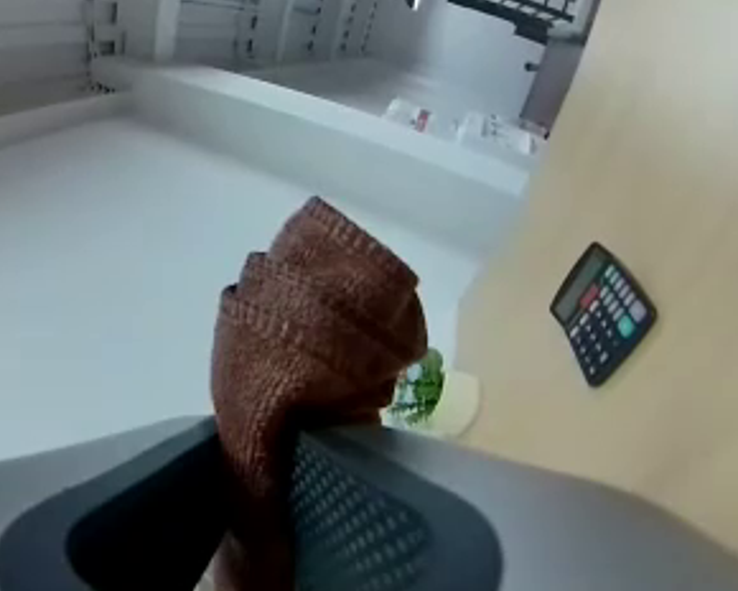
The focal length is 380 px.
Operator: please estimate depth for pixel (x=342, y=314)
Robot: ~9.6cm
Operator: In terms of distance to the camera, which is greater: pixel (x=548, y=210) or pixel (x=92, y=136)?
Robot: pixel (x=92, y=136)
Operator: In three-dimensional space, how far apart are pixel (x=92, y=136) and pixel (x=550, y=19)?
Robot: ~435.7cm
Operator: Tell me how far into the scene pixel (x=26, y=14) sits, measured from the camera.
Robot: ~101.7cm
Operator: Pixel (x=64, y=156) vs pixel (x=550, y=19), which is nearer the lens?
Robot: pixel (x=64, y=156)
